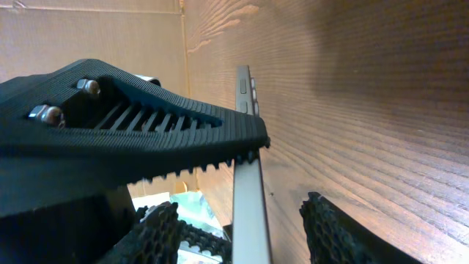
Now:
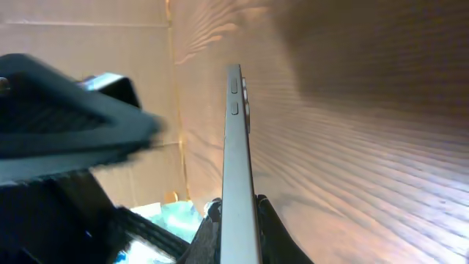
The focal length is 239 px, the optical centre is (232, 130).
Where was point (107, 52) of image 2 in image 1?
[119, 39]
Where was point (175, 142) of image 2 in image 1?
hidden
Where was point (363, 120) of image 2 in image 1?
[406, 104]
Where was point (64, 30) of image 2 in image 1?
[78, 16]
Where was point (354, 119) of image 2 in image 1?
[394, 103]
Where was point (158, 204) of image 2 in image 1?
[167, 193]
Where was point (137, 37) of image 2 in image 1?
[150, 23]
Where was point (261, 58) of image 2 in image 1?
[284, 40]
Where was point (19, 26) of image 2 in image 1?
[33, 11]
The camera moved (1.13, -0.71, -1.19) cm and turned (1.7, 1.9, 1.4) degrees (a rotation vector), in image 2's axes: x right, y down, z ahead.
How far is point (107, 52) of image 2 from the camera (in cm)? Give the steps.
In image 1: (119, 39)
Lens distortion: small
Without the rotation = (119, 39) rotated by (-1.7, -1.9, -1.4) degrees = (108, 48)
Shift in y = 48 - 52 = -4 px, too small to triangulate
Depth by eye: about 68.8 cm
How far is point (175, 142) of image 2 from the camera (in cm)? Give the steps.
In image 1: hidden, so can't triangulate
Depth by eye: about 81.2 cm
